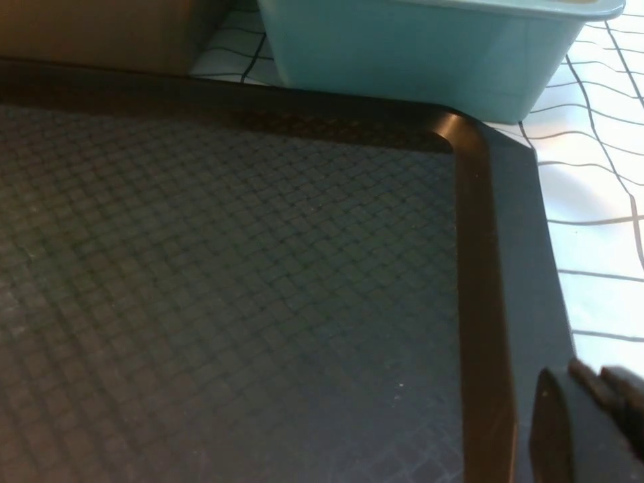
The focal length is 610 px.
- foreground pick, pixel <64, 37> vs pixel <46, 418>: pixel <46, 418>
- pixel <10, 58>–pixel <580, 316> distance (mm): 394
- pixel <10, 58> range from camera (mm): 426
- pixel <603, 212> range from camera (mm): 327
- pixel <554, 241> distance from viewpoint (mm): 314
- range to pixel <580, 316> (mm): 276
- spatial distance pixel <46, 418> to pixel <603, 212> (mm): 286
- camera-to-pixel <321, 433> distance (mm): 231
